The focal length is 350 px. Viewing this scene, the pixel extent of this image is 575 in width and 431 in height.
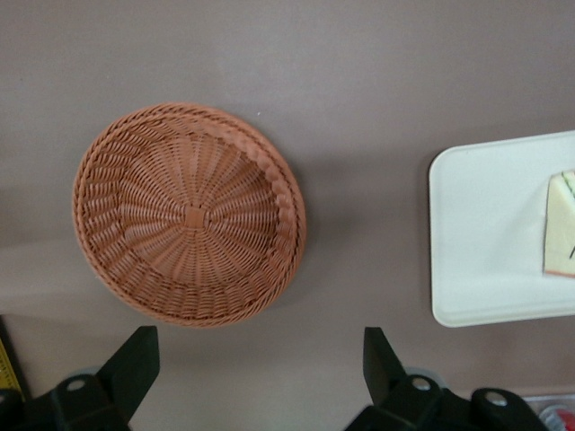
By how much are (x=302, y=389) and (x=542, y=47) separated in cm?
58.2

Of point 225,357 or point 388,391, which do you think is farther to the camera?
point 225,357

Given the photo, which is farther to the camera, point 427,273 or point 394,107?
point 427,273

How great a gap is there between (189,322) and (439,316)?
36.3 cm

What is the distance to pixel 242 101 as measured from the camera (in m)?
0.438

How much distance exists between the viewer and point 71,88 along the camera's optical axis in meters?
0.440

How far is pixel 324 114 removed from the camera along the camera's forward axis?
44.1 cm

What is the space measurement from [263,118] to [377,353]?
0.372 metres

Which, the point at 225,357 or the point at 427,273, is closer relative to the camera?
the point at 427,273

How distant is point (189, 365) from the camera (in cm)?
56.6

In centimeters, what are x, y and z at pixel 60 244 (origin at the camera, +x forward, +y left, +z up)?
(50.6, 33.5, -3.6)

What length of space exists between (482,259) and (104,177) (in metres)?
0.521

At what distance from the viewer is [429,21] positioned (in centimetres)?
40.6

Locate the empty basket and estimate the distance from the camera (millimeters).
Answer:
(189, 215), 472 millimeters

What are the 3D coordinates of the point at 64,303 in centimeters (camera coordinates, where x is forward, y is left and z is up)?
(53.7, 35.0, -12.9)

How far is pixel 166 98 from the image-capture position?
44.0cm

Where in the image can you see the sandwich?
(562, 224)

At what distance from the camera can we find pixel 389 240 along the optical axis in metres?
0.490

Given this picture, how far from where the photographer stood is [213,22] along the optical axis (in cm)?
41.3
